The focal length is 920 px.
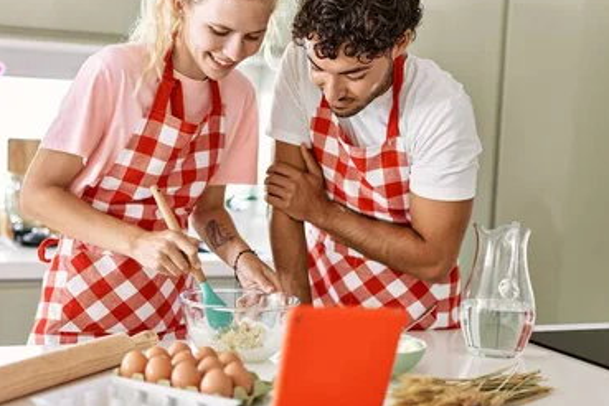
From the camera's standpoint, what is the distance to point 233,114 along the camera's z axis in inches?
65.8

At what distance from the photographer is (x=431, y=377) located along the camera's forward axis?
1.15m

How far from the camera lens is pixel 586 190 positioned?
278 cm

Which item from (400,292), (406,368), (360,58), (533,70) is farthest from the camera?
(533,70)

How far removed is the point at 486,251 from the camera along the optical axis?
1301mm

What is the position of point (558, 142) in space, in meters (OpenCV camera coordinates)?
(0.74, -0.17, 2.74)

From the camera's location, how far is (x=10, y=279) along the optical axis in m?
2.21

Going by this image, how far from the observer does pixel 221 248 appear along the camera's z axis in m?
1.59

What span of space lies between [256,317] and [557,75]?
1.79 m

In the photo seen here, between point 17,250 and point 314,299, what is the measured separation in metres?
1.05

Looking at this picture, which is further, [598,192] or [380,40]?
[598,192]

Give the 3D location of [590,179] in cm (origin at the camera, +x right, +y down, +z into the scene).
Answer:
(84, -7, 278)

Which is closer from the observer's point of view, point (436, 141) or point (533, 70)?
point (436, 141)

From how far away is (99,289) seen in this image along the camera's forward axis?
1540mm

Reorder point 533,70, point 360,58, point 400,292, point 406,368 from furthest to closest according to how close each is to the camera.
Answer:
point 533,70 > point 400,292 > point 360,58 > point 406,368

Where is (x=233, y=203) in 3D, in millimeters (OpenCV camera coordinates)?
(-230, 3, 2983)

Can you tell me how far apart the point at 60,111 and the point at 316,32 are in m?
0.44

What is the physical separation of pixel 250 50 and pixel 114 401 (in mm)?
707

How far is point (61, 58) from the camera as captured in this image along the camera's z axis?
2.85m

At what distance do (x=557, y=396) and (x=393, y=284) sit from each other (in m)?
0.55

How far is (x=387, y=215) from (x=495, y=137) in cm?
111

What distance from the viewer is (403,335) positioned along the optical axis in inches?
51.3

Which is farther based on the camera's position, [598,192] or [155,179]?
[598,192]
